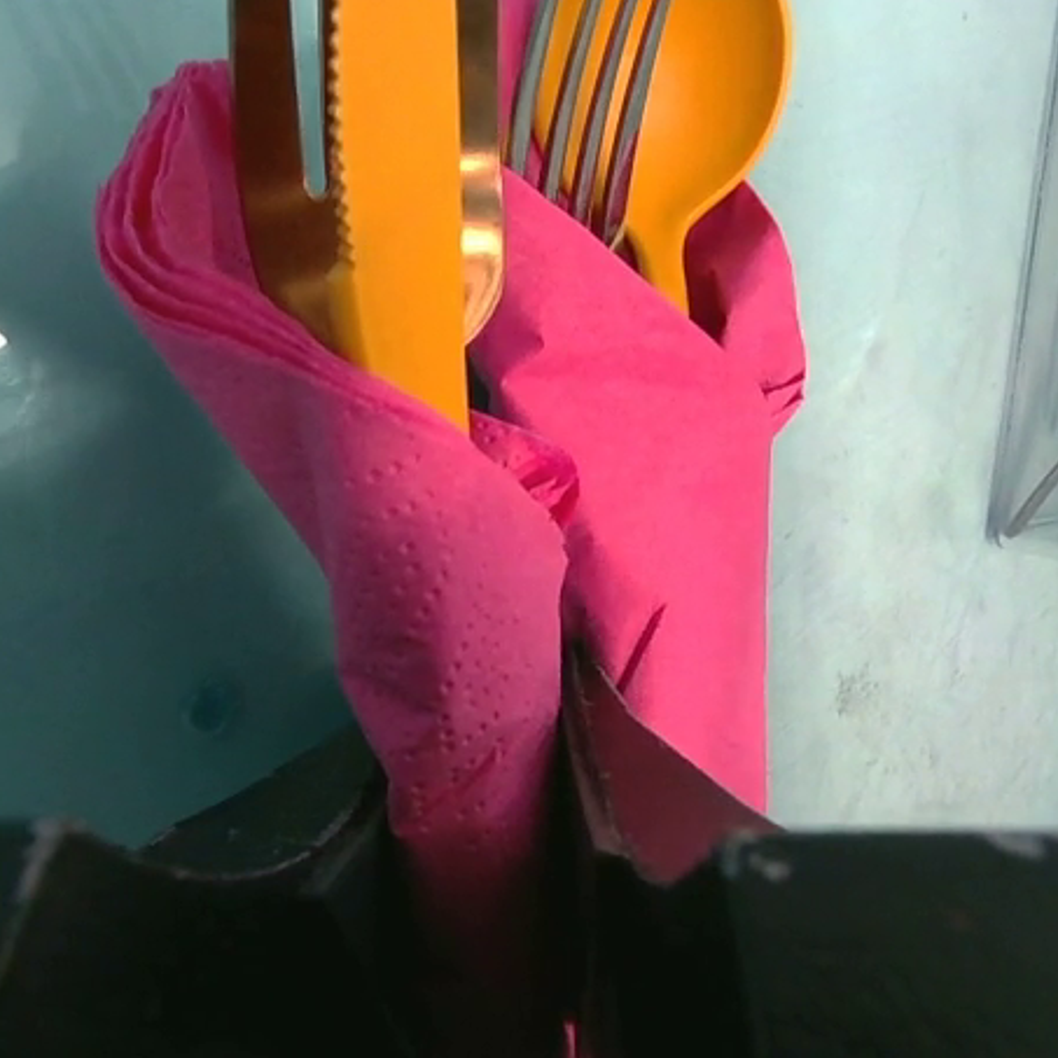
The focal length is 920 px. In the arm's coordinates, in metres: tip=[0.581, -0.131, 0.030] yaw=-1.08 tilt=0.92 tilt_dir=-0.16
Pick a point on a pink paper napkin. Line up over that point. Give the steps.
Pink paper napkin: pixel (599, 510)
Where the gripper would land: (471, 642)
Gap right in the image: about 0.000 m
Gap up in the image: about 0.027 m
Image right, in the arm's axes = (cos(yaw), sin(yaw)) = (cos(-1.08), sin(-1.08)) = (0.471, -0.882)
Image up, in the arm's axes = (-sin(yaw), cos(yaw)) = (0.882, 0.471)
Move = gap right * image right + gap up * image up = 0.000 * (0.471, -0.882) + 0.027 * (0.882, 0.471) = (0.024, 0.013) m
Goal = tip + move = (0.581, -0.131) + (0.024, 0.013) = (0.605, -0.118) m
Length of the move = sqrt(0.024^2 + 0.013^2) = 0.027 m
Lined up before the move (within 0.02 m)? 0.027 >= 0.02, so no
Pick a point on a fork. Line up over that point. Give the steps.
Fork: pixel (603, 216)
Where the gripper would land: (471, 642)
Gap right in the image: about 0.010 m
Gap up in the image: about 0.068 m
Image right, in the arm's axes = (cos(yaw), sin(yaw)) = (cos(-1.08), sin(-1.08)) = (0.471, -0.882)
Image up, in the arm's axes = (-sin(yaw), cos(yaw)) = (0.882, 0.471)
Move = gap right * image right + gap up * image up = 0.010 * (0.471, -0.882) + 0.068 * (0.882, 0.471) = (0.065, 0.023) m
Goal = tip + move = (0.581, -0.131) + (0.065, 0.023) = (0.646, -0.108) m
Length of the move = sqrt(0.065^2 + 0.023^2) = 0.069 m
Lined up before the move (within 0.02 m)? 0.069 >= 0.02, so no
